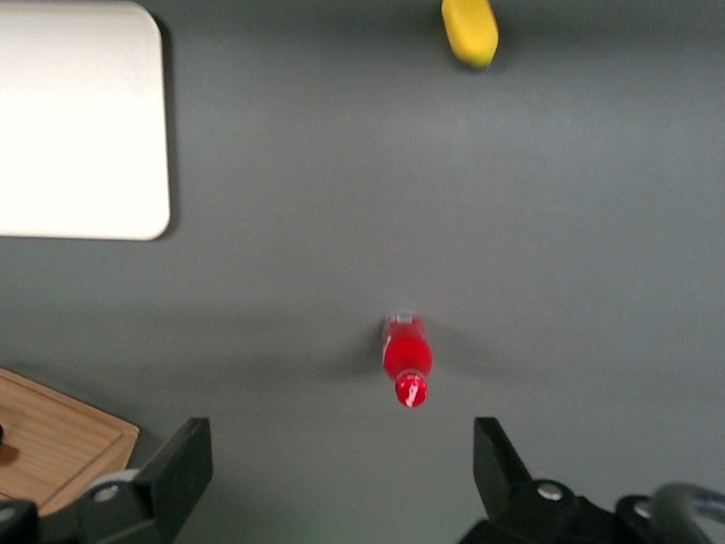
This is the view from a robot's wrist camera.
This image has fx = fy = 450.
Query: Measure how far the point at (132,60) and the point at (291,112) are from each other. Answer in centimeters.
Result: About 19.4 centimeters.
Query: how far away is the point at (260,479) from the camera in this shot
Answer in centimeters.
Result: About 62.0 centimeters.
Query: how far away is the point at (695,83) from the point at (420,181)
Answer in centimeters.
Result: About 33.5 centimeters.
